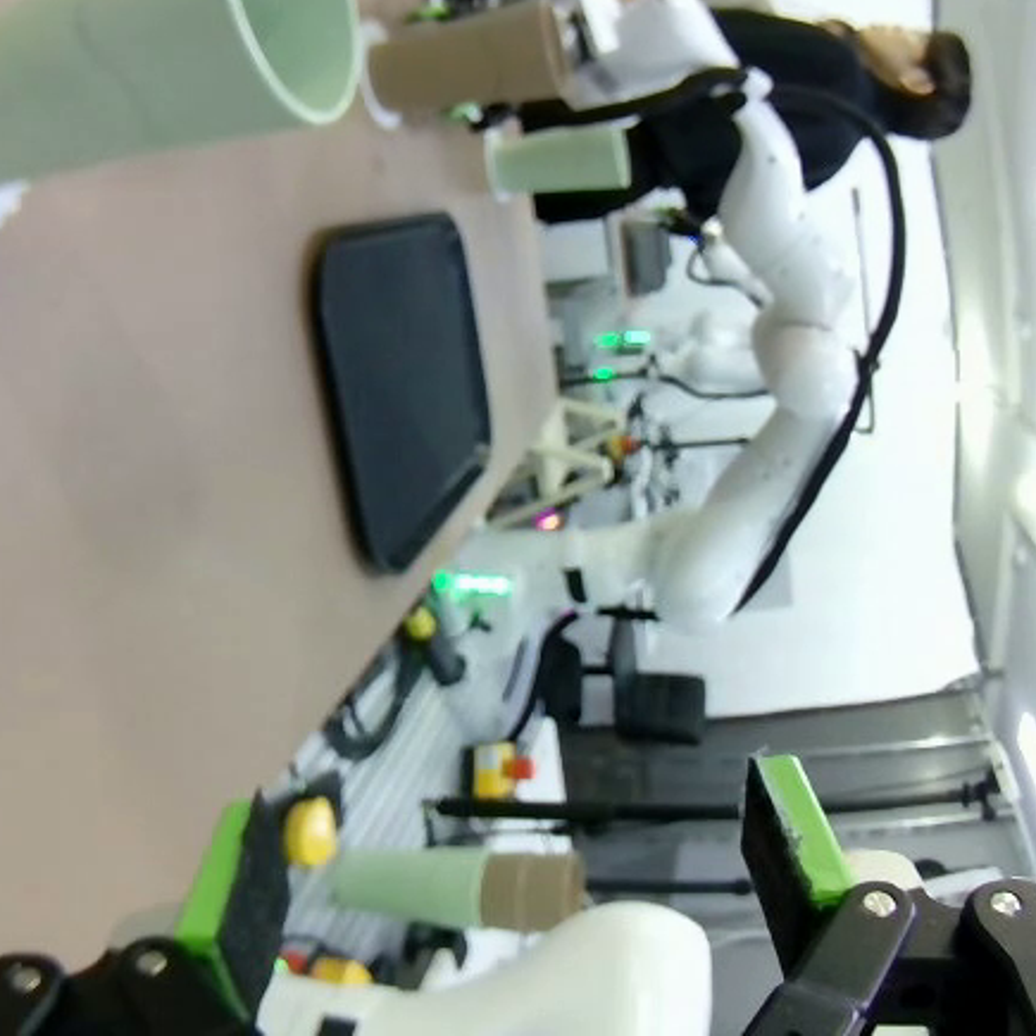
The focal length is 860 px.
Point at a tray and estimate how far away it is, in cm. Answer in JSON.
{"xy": [406, 379], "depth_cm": 70.0}
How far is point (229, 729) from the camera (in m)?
0.472
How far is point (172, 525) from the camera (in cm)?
43.4
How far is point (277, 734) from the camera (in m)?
0.514
